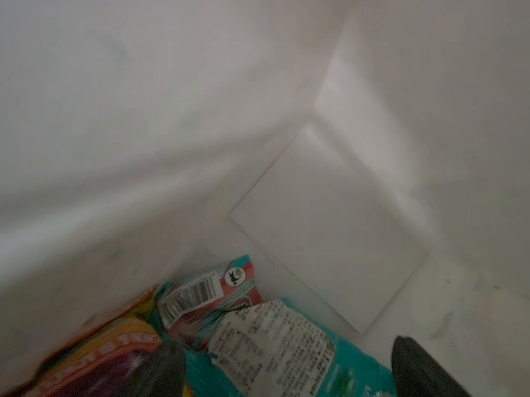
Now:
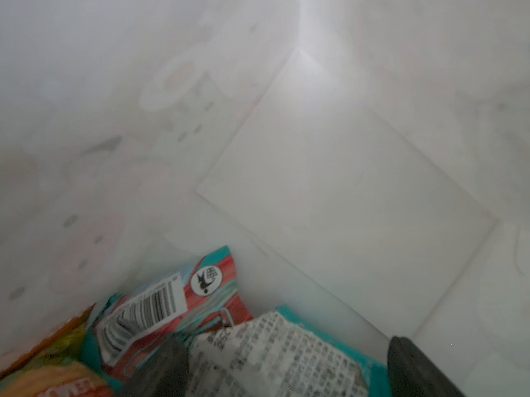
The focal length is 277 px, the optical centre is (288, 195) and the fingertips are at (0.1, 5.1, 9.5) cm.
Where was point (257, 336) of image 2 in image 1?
[267, 313]
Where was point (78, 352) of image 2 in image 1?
[148, 317]
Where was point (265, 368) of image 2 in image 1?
[271, 332]
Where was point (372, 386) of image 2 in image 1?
[337, 351]
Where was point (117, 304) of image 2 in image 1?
[171, 289]
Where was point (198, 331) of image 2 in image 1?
[230, 309]
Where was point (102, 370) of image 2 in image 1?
[162, 330]
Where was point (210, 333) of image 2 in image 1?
[237, 310]
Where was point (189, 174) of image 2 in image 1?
[226, 204]
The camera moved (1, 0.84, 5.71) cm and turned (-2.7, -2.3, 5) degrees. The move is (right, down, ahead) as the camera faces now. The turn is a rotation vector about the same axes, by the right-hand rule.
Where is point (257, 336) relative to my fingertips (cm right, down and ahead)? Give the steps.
In image 1: (267, 313)
Lens distortion: small
Without the rotation = (267, 313) rotated by (2.7, 2.3, -5) degrees = (288, 299)
Disparity in y = 299 - 336 = -37 px
Pixels from centre = 299 - 195 = 104 px
Depth = (focal length * move down - pixels from centre * move ahead) / disparity = (277 * 0.84 - 104 * 5.71) / (-37) = (232.68 - 593.84) / (-37) = -361.16 / (-37) = 9.8 cm
Right of the camera ≈ -1.1 cm
Down from the camera ≈ 4.7 cm
From the fingertips = (right, down, depth) - fingertips = (-1.1, 4.7, 9.8) - (0.1, 5.1, 9.5) = (-1.2, -0.4, 0.3) cm
Is that point where the fingertips would close? yes
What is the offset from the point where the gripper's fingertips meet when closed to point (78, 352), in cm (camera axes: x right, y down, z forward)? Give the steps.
In image 1: (148, 317)
Lens distortion: small
Without the rotation = (148, 317) rotated by (2.7, 2.3, -5) degrees = (174, 310)
Disparity in x = 174 - 78 = 96 px
Pixels from centre = 174 - 288 = -114 px
Depth = (focal length * move right - pixels from centre * move ahead) / disparity = (277 * 1 - (-114) * 5.71) / 96 = (277 - (-650.94)) / 96 = 927.94 / 96 = 9.7 cm
Right of the camera ≈ -7.3 cm
Down from the camera ≈ 5.2 cm
From the fingertips = (right, down, depth) - fingertips = (-7.3, 5.2, 9.7) - (0.1, 5.1, 9.5) = (-7.4, 0.1, 0.2) cm
Is that point where the fingertips would close? no
